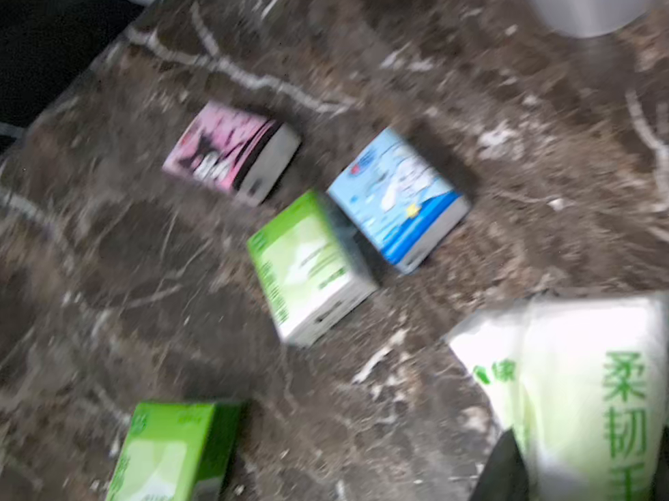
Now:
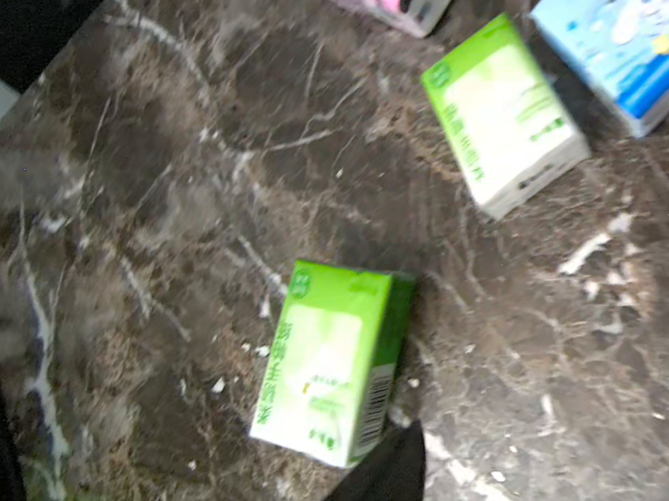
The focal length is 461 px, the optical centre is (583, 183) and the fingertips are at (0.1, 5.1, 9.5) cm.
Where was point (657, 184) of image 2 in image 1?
[423, 305]
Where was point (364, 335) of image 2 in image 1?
[189, 456]
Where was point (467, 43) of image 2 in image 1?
[280, 216]
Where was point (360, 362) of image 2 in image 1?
[184, 479]
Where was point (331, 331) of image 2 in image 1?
[161, 458]
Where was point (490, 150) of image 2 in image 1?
[291, 297]
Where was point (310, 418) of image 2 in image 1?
out of view
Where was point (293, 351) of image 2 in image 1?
[129, 480]
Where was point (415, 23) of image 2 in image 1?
[248, 196]
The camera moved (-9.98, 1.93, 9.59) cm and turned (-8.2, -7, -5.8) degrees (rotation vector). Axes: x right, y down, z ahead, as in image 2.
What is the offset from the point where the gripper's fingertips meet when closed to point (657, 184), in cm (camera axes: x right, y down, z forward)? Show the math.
In image 1: (423, 305)
Lens distortion: small
With the camera's turn undone = (423, 305) rotated by (8.2, 7, 5.8) degrees = (479, 221)
Shift in x = 479 - 657 = -178 px
Pixels from centre = 479 - 583 = -104 px
Depth = (focal length · move right - pixels from centre · move ahead) / shift = (461 · (-9.98) - (-104) · 9.59) / (-178) = (-4600.78 - (-997.36)) / (-178) = -3603.42 / (-178) = 20.2 cm
Right of the camera = (x - centre x) · depth / focal length = (657 - 583) · 20.2 / 461 = 3.2 cm
Down from the camera = (y - centre y) · depth / focal length = (184 - 183) · 20.2 / 461 = 0.0 cm
Offset = (right, down, depth) - fingertips = (3.2, 0.0, 20.2) - (0.1, 5.1, 9.5) = (3.1, -5.1, 10.7) cm
Between the fingers? no
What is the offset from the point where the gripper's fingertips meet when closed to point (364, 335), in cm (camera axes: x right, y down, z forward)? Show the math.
In image 1: (189, 456)
Lens distortion: small
With the camera's turn undone = (189, 456) rotated by (8.2, 7, 5.8) degrees = (279, 323)
Shift in x = 279 - 364 = -85 px
Pixels from centre = 279 - 583 = -304 px
Depth = (focal length · move right - pixels from centre · move ahead) / shift = (461 · (-9.98) - (-304) · 9.59) / (-85) = (-4600.78 - (-2915.36)) / (-85) = -1685.42 / (-85) = 19.8 cm
Right of the camera ≈ -9.4 cm
Down from the camera ≈ 6.1 cm
Offset = (right, down, depth) - fingertips = (-9.4, 6.1, 19.8) - (0.1, 5.1, 9.5) = (-9.5, 1.0, 10.3) cm
Between the fingers? no
